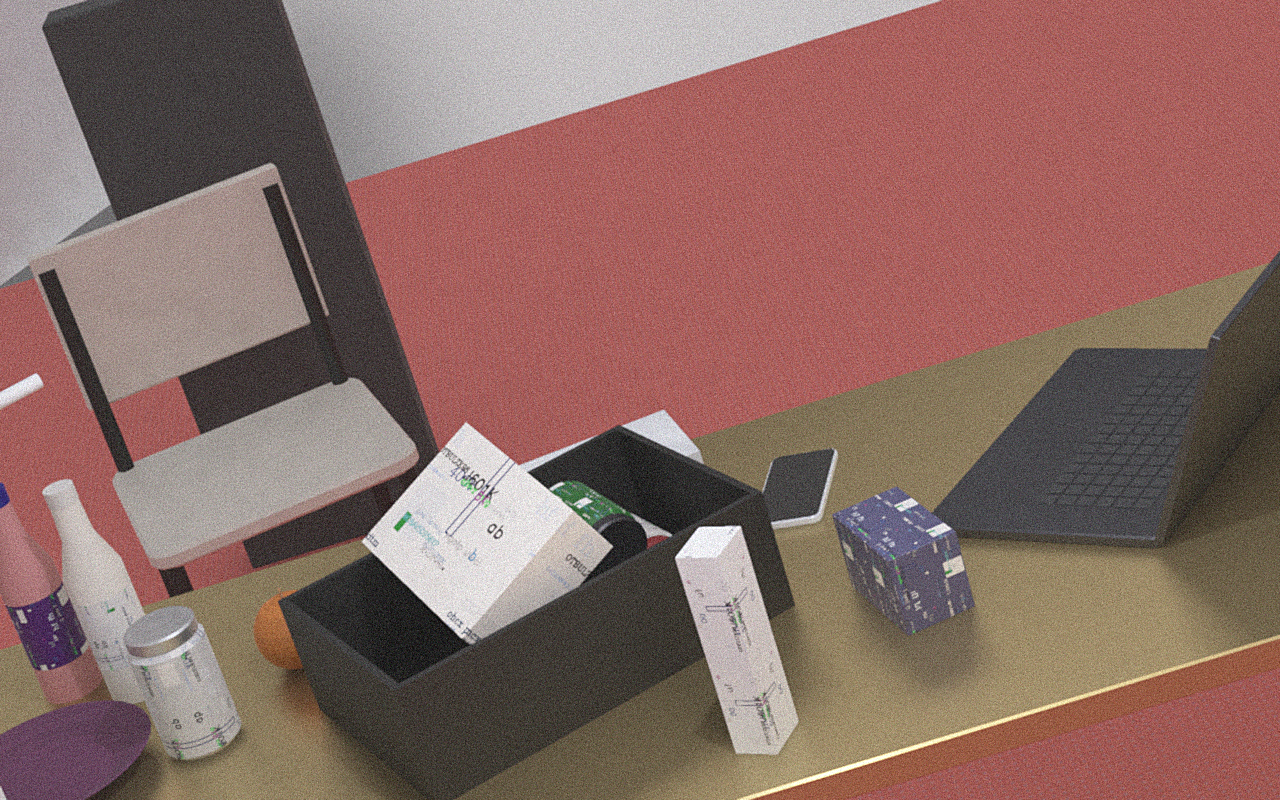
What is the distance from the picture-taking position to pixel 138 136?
14.448 feet

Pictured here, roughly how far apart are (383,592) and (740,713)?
1.454ft

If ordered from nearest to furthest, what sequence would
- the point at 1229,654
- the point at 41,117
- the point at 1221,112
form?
the point at 1229,654 → the point at 1221,112 → the point at 41,117

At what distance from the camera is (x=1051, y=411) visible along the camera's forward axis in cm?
246.2

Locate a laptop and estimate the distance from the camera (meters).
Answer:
(1125, 437), 2.368 meters

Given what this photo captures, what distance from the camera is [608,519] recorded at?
2.27 metres

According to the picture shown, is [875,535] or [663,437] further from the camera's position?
[663,437]

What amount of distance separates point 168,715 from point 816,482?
663mm

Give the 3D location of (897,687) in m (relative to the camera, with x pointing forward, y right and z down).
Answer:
(2.108, 0.216, 0.241)

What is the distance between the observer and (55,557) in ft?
16.61

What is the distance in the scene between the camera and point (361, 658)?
2161 mm

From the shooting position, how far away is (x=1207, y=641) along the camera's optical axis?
2.04 m

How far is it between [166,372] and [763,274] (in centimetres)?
166.3

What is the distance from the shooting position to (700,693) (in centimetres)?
218.9

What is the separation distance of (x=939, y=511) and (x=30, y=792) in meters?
0.89

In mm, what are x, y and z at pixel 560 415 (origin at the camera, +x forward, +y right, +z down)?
(4997, -158, 31)

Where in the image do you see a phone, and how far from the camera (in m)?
(799, 487), 2.475 m

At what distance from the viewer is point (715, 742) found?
211.0cm

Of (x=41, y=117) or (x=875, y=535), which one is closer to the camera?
(x=875, y=535)
